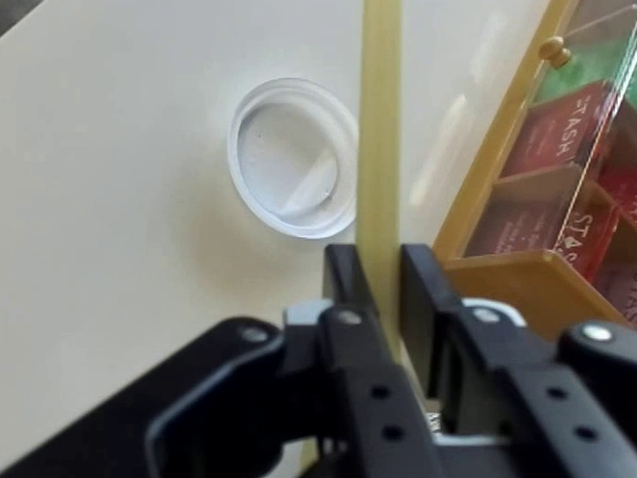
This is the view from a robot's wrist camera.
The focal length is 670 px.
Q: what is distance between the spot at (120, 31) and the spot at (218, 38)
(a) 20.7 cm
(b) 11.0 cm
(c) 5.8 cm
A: c
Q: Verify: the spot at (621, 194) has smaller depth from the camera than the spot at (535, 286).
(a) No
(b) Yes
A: a
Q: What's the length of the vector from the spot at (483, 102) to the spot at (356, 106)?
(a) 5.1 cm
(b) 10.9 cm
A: b
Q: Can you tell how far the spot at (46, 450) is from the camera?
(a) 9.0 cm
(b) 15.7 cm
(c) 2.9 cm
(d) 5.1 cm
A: a
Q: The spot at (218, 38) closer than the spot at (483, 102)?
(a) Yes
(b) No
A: a
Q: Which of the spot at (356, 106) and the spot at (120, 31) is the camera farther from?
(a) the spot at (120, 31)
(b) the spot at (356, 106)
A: b
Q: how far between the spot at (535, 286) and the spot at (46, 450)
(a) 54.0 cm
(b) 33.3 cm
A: b
